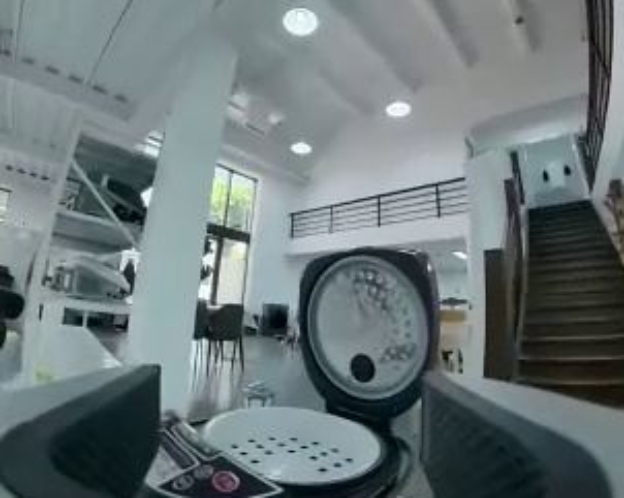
[request] Please determine whether point [416, 7] is closer to the camera than point [418, 98]. (yes/no)
[reply] Yes.
[request] Please determine whether point [158, 15] is closer to the camera than point [437, 443]. (yes/no)
[reply] No.
[request] Please determine whether point [546, 381] is closer to the camera than point [294, 224]. (yes/no)
[reply] Yes.
[request] Estimate the camera's range to point [465, 75]. Measure in meters.
[reply] 5.57 m.
